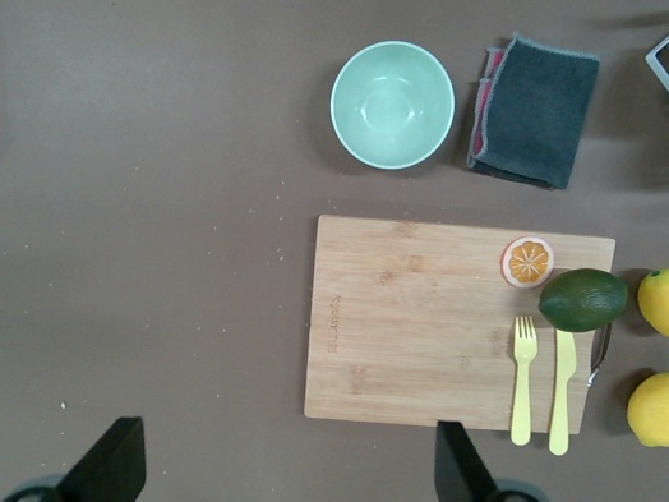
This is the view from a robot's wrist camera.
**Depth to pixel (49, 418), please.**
59.3 cm

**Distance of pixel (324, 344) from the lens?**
56.3 cm

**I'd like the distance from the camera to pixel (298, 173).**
54.4 cm

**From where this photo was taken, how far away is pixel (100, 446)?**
12.8 cm

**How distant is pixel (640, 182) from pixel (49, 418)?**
74.4 cm

